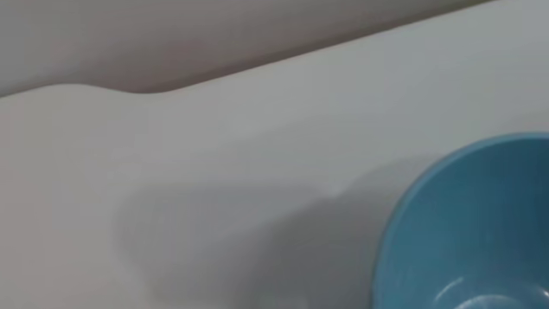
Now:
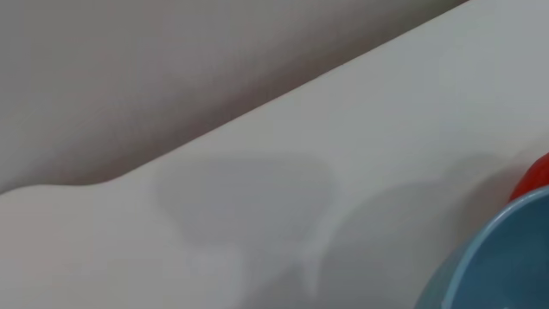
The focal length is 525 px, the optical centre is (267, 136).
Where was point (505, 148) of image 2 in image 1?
out of view
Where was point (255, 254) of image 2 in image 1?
[306, 188]
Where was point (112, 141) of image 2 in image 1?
[162, 56]
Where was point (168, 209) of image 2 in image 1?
[215, 131]
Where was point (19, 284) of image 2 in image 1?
[43, 180]
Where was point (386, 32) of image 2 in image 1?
[452, 5]
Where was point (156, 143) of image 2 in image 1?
[203, 73]
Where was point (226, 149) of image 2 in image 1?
[284, 81]
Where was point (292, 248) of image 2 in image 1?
[347, 189]
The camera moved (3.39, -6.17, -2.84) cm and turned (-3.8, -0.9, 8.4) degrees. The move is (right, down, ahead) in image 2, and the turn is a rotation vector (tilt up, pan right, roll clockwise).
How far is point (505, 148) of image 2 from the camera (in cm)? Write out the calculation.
Same point in image 1: out of view, so can't triangulate
Depth ≈ 33.1 cm
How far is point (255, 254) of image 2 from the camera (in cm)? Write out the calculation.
Same point in image 1: (306, 188)
Lens distortion: small
With the camera's turn undone = (306, 188) rotated by (3.8, 0.9, -8.4) degrees = (319, 146)
Shift in y = 146 - 254 = -108 px
Pixels from centre = 146 - 136 = 10 px
Depth = (focal length × move down - pixels from centre × move ahead) / shift = (525 × (-6.17) - 10 × (-2.84)) / (-108) = (-3239.25 - (-28.4)) / (-108) = -3210.85 / (-108) = 29.7 cm
